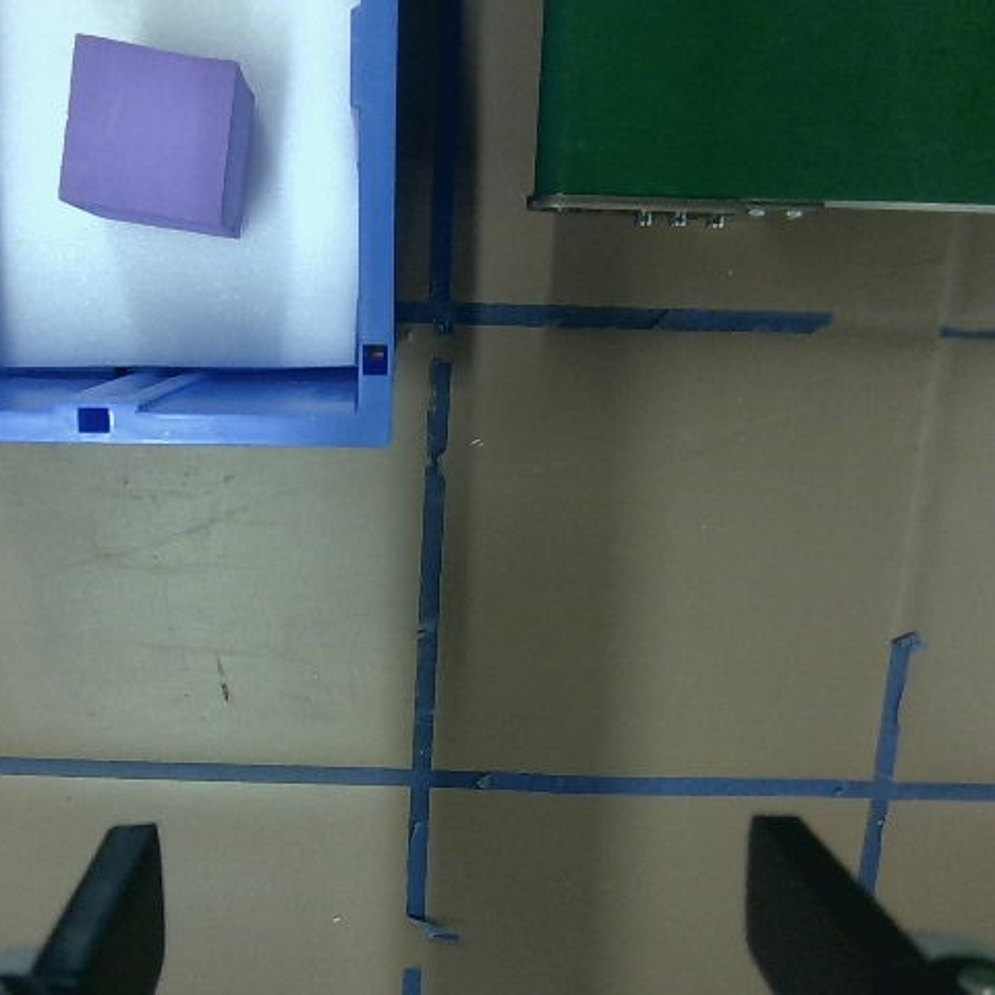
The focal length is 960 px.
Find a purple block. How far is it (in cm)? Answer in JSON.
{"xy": [156, 144], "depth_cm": 35.4}
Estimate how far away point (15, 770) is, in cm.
50.6
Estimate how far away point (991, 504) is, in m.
0.468
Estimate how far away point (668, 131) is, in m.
0.370
